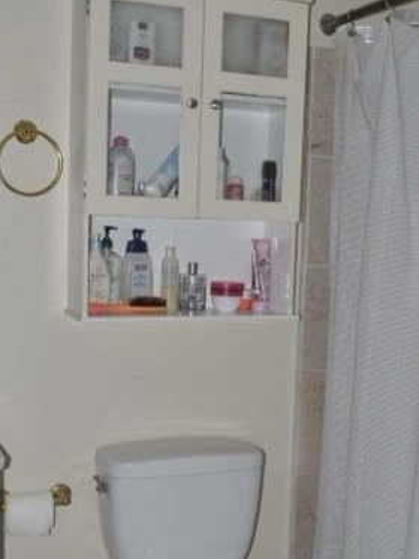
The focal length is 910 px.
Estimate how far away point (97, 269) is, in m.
2.29
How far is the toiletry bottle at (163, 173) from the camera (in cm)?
231.2
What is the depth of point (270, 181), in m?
2.43
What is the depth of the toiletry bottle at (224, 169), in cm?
235.5
